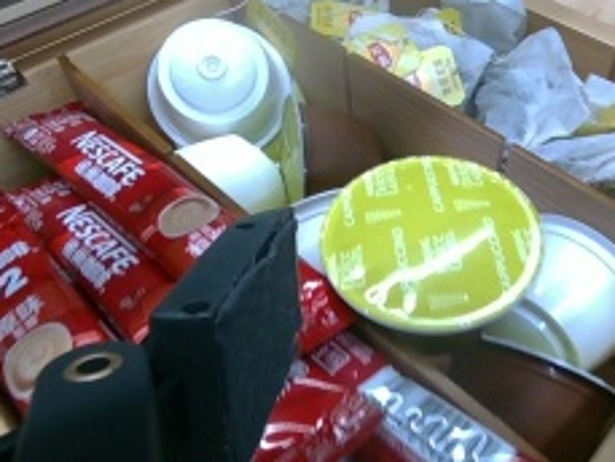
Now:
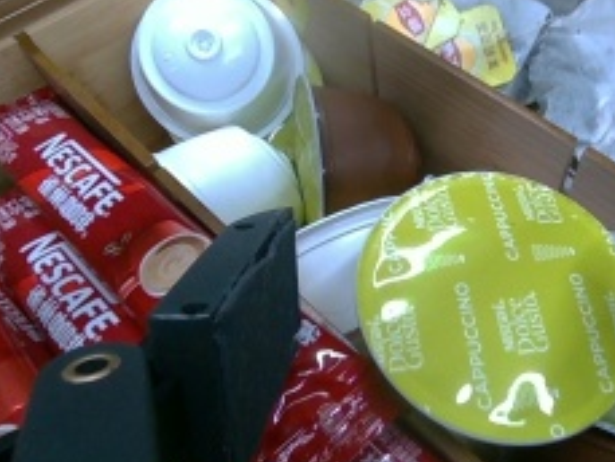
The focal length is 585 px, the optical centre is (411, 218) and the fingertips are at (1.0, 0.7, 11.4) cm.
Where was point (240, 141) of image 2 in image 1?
[237, 146]
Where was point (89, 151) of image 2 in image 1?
[117, 142]
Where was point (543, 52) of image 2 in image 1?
[487, 83]
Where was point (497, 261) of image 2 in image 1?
[425, 212]
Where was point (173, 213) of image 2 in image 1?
[186, 183]
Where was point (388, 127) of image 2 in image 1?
[359, 139]
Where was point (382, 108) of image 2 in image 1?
[355, 124]
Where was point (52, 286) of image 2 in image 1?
[84, 239]
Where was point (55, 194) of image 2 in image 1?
[88, 172]
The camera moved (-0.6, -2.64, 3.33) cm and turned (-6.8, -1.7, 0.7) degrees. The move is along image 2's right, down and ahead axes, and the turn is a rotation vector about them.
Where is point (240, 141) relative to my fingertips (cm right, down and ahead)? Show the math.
Match in image 1: (237, 146)
Lens distortion: small
Without the rotation = (237, 146) rotated by (6.8, 1.7, -0.7) degrees = (251, 77)
Parallax in y = 77 - 141 = -64 px
Pixels from centre = 77 - 218 = -141 px
Depth = (focal length * move down - pixels from centre * move ahead) / parallax = (585 * (-2.64) - (-141) * 3.33) / (-64) = (-1544.4 - (-469.53)) / (-64) = -1074.87 / (-64) = 16.8 cm
Right of the camera = (x - centre x) * depth / focal length = (240 - 411) * 16.8 / 585 = -4.9 cm
Down from the camera = (y - centre y) * depth / focal length = (141 - 218) * 16.8 / 585 = -2.2 cm
Offset = (right, down, depth) - fingertips = (-4.9, -2.2, 16.8) - (1.0, 0.7, 11.4) = (-5.9, -2.9, 5.4) cm
Would the fingertips close on that exact spot? no
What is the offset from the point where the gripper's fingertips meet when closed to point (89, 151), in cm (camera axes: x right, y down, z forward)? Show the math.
Match in image 1: (117, 142)
Lens distortion: small
Without the rotation = (117, 142) rotated by (6.8, 1.7, -0.7) degrees = (131, 75)
Parallax in y = 75 - 151 = -76 px
Pixels from centre = 75 - 218 = -143 px
Depth = (focal length * move down - pixels from centre * move ahead) / parallax = (585 * (-2.64) - (-143) * 3.33) / (-76) = (-1544.4 - (-476.19)) / (-76) = -1068.21 / (-76) = 14.1 cm
Right of the camera = (x - centre x) * depth / focal length = (89 - 411) * 14.1 / 585 = -7.8 cm
Down from the camera = (y - centre y) * depth / focal length = (151 - 218) * 14.1 / 585 = -1.6 cm
Offset = (right, down, depth) - fingertips = (-7.8, -1.6, 14.1) - (1.0, 0.7, 11.4) = (-8.8, -2.3, 2.7) cm
Would the fingertips close on that exact spot? no
